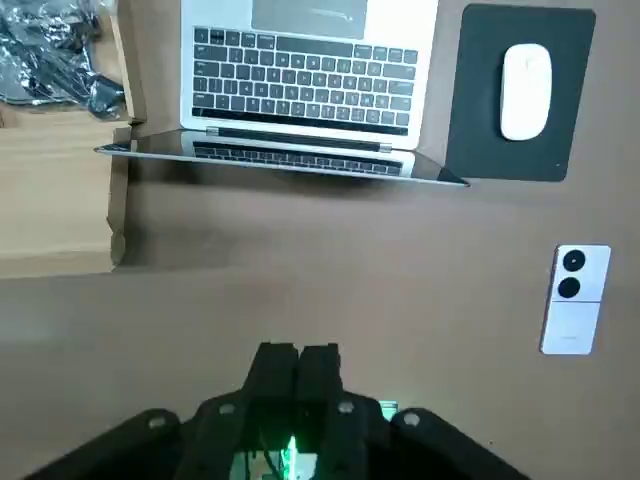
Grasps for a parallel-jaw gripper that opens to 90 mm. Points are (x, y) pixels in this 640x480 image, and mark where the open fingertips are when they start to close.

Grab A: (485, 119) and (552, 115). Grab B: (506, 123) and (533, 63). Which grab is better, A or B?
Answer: A

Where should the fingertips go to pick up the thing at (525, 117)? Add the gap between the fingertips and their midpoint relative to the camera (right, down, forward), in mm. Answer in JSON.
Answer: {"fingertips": [[488, 91], [552, 97]], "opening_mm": 83, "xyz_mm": [249, -189, 484]}

